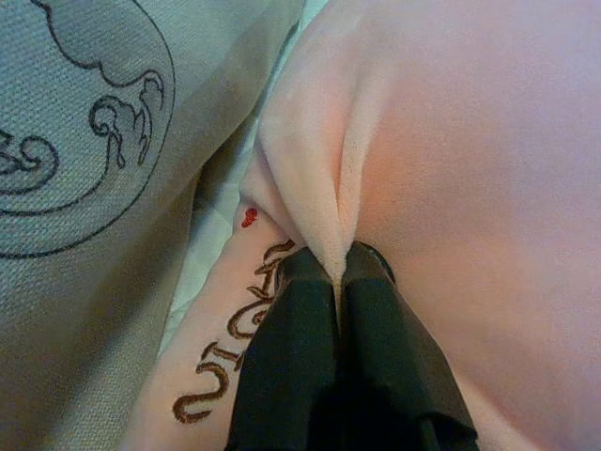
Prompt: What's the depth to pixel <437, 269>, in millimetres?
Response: 93 millimetres.

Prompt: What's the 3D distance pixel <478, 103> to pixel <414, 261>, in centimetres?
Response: 4.2 centimetres.

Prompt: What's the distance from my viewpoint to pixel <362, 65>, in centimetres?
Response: 10.8 centimetres.

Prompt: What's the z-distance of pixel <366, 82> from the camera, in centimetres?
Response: 10.4 centimetres.

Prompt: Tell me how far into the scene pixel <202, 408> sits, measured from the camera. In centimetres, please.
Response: 8.7 centimetres.

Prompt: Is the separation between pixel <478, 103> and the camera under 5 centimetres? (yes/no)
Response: No.

